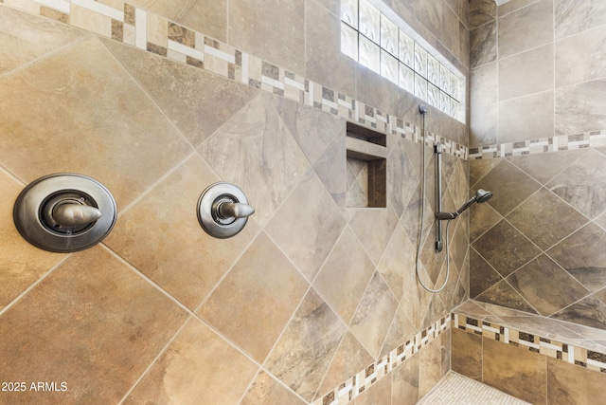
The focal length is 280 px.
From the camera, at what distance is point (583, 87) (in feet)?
6.29

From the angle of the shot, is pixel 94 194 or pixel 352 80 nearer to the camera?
pixel 94 194

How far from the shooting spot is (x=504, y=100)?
2264mm

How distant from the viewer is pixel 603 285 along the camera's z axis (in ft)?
6.07

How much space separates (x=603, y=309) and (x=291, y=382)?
2.15m

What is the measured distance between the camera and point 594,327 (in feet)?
6.12

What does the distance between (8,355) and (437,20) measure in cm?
269

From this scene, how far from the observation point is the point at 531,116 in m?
2.12

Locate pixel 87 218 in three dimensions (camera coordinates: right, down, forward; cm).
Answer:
(-46, 3, 60)

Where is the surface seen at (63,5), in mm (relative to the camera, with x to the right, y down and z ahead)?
(-574, -473, 673)

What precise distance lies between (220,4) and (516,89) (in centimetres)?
235

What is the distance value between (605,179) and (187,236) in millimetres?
2539

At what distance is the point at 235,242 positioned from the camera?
0.95 m

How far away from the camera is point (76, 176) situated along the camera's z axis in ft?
2.18

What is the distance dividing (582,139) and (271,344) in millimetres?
2400

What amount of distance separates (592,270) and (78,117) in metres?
2.84

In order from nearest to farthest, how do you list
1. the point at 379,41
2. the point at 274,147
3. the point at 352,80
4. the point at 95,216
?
the point at 95,216
the point at 274,147
the point at 352,80
the point at 379,41

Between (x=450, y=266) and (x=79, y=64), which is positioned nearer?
(x=79, y=64)

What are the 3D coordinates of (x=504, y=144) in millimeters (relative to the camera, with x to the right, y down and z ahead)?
(1614, -463, 2250)

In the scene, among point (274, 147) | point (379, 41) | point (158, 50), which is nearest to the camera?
point (158, 50)

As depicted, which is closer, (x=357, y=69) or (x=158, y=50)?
(x=158, y=50)

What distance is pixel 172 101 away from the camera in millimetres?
823

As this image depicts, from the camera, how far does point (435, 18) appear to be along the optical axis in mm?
1990
